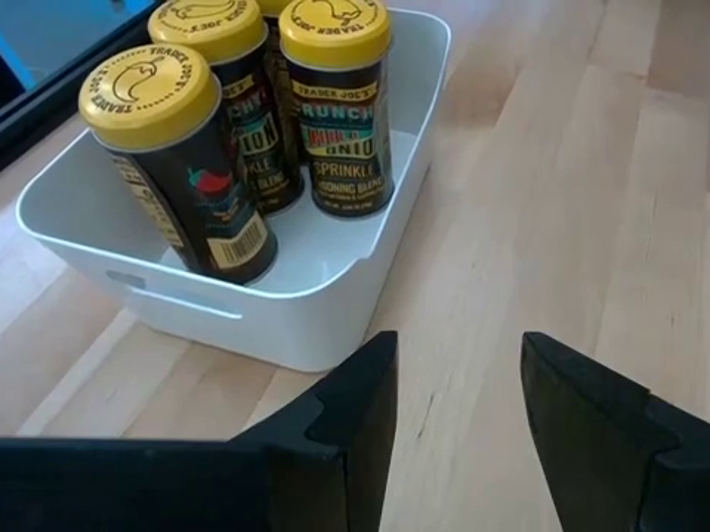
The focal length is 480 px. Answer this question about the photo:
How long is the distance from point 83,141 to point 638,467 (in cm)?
23.8

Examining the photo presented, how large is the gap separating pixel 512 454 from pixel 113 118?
0.671 feet

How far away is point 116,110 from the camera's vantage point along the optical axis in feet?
0.582

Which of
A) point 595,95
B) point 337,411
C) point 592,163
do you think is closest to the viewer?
point 337,411

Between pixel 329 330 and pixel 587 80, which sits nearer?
pixel 329 330

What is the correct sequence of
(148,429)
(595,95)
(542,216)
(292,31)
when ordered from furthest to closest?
1. (595,95)
2. (542,216)
3. (148,429)
4. (292,31)

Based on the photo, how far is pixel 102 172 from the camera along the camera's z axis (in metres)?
0.232

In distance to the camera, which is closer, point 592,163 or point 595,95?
point 592,163

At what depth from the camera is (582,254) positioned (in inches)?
10.17

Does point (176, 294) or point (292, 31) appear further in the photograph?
point (176, 294)

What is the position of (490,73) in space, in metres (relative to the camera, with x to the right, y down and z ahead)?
(0.105, -0.150, 0.364)

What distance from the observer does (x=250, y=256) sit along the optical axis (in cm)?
24.7

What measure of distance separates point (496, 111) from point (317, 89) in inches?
6.81

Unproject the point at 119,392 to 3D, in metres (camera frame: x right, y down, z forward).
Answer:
(-0.111, 0.060, 0.237)

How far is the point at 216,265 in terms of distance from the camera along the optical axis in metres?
0.244

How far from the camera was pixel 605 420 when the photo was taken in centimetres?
6.3

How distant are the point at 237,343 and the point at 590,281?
0.606 ft

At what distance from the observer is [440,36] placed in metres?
0.258

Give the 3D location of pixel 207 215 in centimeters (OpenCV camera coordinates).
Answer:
(-6.4, -2.2, 21.7)

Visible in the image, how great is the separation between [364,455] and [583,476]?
0.034 metres

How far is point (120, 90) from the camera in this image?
0.601 ft

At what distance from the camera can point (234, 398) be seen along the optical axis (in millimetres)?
229

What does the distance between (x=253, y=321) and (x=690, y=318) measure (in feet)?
0.705
